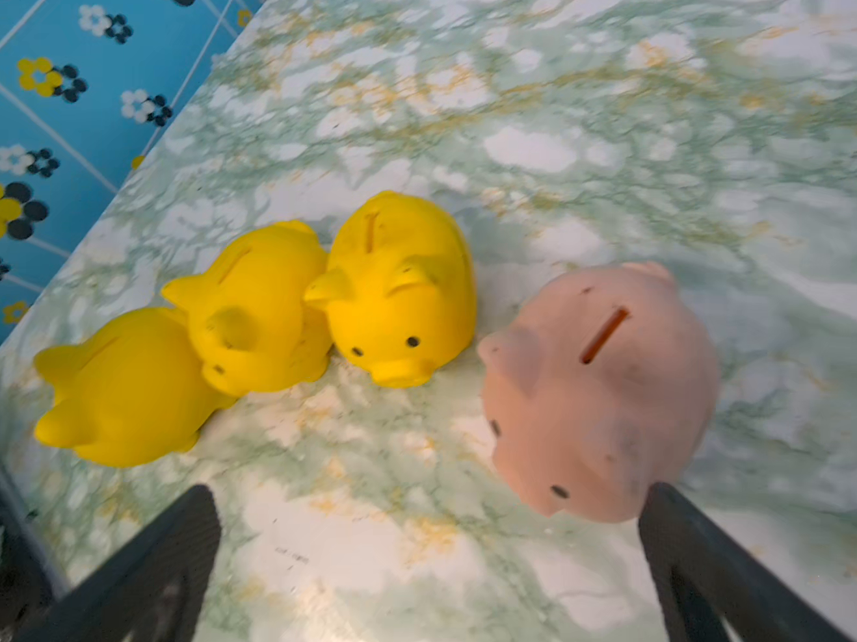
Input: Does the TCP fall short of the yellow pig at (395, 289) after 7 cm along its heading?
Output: yes
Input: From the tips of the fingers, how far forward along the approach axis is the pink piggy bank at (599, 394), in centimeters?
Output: About 7.3 cm along the axis.
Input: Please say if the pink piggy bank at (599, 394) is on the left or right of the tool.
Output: Going by the photo, right.
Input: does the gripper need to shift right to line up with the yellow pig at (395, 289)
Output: no
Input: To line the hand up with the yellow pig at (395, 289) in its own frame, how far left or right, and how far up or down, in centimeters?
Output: Move the gripper 1.4 cm left and 3.3 cm down.
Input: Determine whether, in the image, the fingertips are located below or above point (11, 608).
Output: The fingertips appear above point (11, 608) in the image.
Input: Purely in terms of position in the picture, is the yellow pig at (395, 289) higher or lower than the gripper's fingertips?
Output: In the picture, the yellow pig at (395, 289) appears higher than the gripper's fingertips.
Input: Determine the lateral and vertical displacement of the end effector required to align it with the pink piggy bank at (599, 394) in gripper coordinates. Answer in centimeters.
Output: Move 7.2 cm right and 3.6 cm down.
